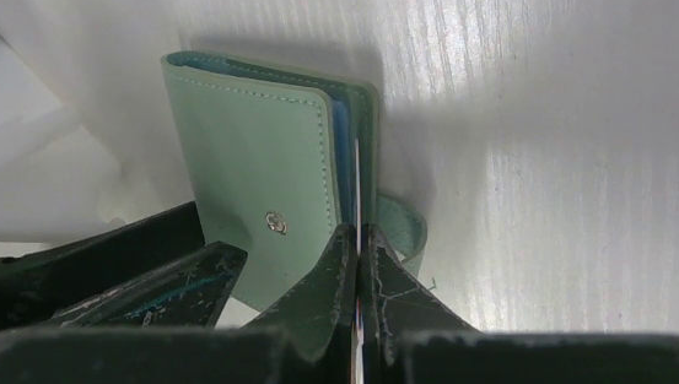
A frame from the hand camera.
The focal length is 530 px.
Give me the depth of pixel (x=69, y=258). (Unit: centimetres) Roughly is fine. Just the number.

22

How far is pixel (x=147, y=212) from me, looking through this camera, in centimetres? Roughly is fine. Just the number.

27

Depth estimate for pixel (x=80, y=59), please. (Unit: centimetres) Roughly is fine. Just the number.

23

what's the real distance pixel (x=515, y=260) to pixel (x=553, y=161)
(Unit: centimetres) Roughly is fine. Just the number.

4

What's the distance to pixel (x=553, y=161) from the camera position, in centimetres? Roughly is fine. Just the number.

15

From the camera, how far is pixel (x=515, y=260), in centimetres? Roughly is fine. Just the number.

17

Find the distance between pixel (x=233, y=243) and the camera. (Unit: centimetres) Roughly is fine. Just the number.

21

